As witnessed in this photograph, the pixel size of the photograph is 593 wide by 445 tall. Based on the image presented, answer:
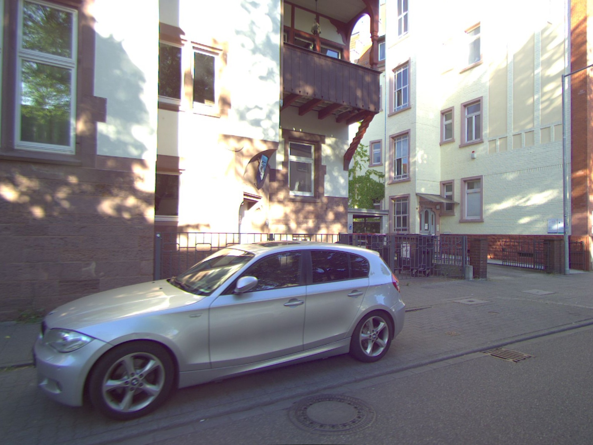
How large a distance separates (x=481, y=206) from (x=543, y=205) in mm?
3006

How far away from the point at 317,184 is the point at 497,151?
35.7ft

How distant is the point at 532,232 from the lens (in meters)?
16.1

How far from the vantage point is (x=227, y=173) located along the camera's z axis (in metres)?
8.87

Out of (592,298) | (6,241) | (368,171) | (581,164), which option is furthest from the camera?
(368,171)

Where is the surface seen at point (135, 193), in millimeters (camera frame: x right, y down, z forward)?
(-2826, -491, 6562)

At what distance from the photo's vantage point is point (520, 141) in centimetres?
1667

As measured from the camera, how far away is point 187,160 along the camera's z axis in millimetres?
8673

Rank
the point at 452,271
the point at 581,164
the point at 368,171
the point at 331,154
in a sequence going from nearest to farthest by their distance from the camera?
the point at 452,271
the point at 331,154
the point at 581,164
the point at 368,171

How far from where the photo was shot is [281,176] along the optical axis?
11.9 metres

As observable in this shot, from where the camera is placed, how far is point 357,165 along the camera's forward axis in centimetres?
2881

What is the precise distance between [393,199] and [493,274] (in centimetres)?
1050

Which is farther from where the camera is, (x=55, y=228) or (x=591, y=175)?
(x=591, y=175)

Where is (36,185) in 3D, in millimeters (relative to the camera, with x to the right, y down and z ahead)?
(-4066, -556, 5917)

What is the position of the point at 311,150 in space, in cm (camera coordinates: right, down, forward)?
(54, -237, 1258)

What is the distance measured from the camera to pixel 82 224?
623cm

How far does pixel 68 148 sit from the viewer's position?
20.8 feet

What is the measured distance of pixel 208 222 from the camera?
29.3 ft

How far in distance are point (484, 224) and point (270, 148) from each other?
44.0 ft

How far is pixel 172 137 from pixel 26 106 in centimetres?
273

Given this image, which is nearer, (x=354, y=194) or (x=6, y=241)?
(x=6, y=241)

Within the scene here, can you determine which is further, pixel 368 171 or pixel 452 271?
pixel 368 171

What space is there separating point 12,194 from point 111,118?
1.85m
